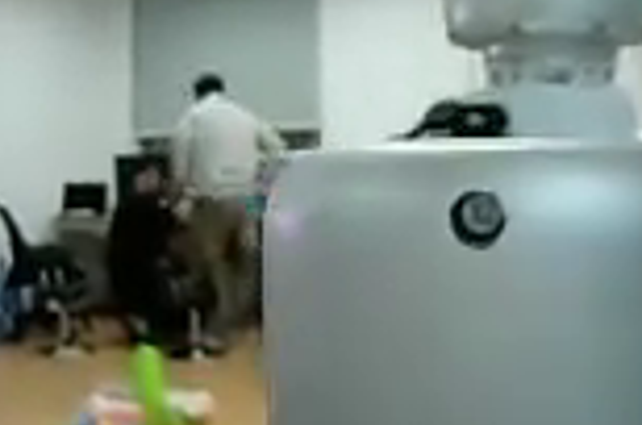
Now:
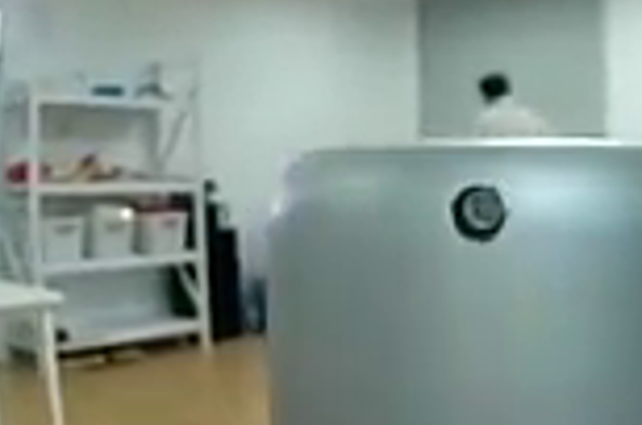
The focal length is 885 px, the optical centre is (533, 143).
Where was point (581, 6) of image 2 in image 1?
out of view
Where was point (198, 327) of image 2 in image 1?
out of view
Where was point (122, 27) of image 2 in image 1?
out of view
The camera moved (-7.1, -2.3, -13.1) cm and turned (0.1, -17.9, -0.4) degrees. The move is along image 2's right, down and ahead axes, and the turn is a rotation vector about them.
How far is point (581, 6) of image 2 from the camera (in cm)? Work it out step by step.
In image 1: out of view, so can't triangulate
Estimated depth: about 585.9 cm
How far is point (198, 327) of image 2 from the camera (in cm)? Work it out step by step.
In image 1: out of view, so can't triangulate
Estimated depth: about 490.2 cm
